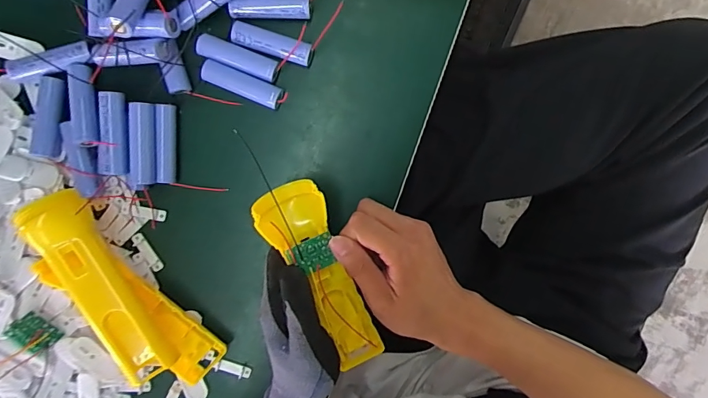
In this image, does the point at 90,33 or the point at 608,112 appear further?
the point at 608,112

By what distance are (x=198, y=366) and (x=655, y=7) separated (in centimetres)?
129.5

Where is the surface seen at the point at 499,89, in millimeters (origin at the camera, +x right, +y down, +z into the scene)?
(146, -110, 424)

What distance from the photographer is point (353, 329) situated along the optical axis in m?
0.357

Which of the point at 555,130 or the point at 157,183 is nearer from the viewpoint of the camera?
the point at 157,183

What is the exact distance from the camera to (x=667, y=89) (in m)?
0.387

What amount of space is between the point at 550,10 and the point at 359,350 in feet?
3.456

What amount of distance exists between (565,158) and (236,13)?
342 mm

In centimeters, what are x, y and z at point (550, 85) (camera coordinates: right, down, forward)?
(19.2, -11.1, 41.1)

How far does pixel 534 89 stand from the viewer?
413mm

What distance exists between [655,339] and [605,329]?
85.6cm

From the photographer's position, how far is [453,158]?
1.400ft

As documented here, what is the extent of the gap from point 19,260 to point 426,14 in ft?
1.281

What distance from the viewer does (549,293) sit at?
0.510 meters

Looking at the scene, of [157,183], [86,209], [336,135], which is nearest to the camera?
[86,209]

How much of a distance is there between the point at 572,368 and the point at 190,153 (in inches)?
14.69

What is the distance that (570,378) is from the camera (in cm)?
35.3

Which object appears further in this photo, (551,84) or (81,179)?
(551,84)

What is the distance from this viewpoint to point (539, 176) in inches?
17.74

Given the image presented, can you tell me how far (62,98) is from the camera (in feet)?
1.139

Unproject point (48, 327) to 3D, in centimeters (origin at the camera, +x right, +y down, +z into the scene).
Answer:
(-24.9, 10.5, 36.2)

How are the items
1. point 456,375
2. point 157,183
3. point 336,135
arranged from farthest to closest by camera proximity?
1. point 456,375
2. point 336,135
3. point 157,183

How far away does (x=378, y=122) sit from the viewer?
410 millimetres
